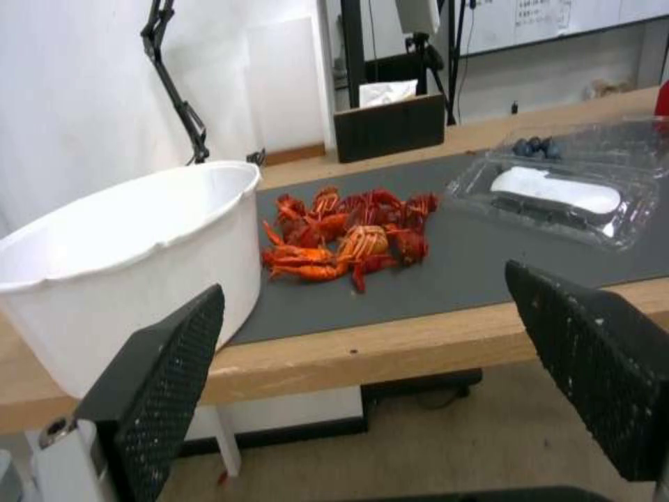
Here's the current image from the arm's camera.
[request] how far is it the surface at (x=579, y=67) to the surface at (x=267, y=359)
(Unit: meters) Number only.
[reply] 3.562
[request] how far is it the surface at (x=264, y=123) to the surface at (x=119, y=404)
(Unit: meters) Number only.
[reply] 0.801
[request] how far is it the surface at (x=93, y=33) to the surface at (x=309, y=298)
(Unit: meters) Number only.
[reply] 0.810
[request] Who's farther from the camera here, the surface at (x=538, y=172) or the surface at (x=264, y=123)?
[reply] surface at (x=264, y=123)
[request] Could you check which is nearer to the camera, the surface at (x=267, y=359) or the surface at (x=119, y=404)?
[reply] surface at (x=119, y=404)
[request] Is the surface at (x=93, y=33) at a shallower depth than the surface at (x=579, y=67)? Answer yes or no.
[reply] Yes.
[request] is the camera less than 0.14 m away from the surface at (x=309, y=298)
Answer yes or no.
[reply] No.
